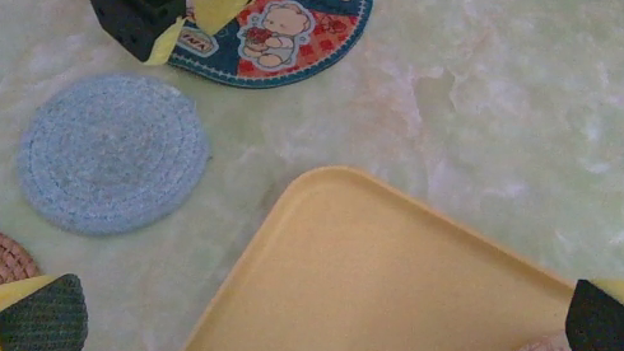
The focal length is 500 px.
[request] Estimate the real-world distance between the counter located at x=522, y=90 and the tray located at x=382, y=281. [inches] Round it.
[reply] 7 in
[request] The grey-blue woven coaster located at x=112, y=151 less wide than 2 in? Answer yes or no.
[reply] no
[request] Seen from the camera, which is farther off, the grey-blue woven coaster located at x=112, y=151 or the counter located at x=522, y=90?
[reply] the counter
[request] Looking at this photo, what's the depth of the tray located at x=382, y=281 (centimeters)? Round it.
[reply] 27 cm
